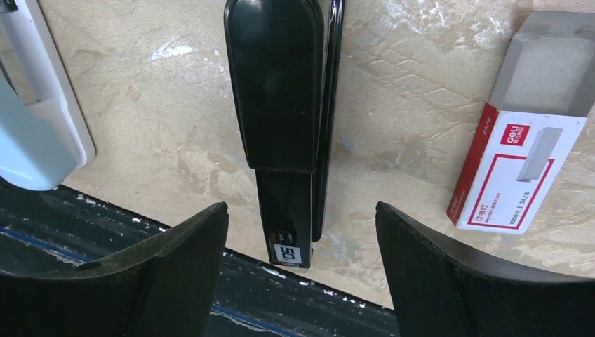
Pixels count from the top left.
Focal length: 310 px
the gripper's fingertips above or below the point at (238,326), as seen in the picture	above
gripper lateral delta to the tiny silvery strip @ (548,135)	right: 112 millimeters
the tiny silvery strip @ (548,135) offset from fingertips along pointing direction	22 millimeters
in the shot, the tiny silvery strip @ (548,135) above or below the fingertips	above
